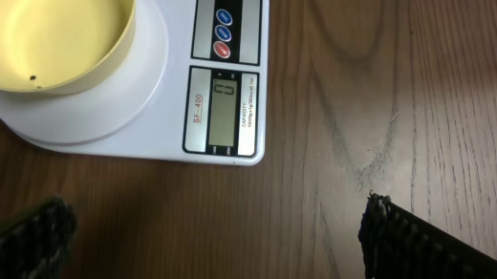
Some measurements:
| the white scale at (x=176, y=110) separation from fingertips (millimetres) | 148 |
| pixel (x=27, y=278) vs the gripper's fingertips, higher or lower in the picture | lower |
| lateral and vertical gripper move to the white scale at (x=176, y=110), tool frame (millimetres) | 33 to the left and 34 down |
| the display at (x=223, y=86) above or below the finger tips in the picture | above |
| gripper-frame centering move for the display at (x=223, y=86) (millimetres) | 3 to the right and 21 down |
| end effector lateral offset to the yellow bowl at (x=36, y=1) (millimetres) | 136 to the left |
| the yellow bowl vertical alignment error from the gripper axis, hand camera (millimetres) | 42 up |
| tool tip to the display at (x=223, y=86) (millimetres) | 157 |
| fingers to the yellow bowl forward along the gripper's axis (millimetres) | 169 |
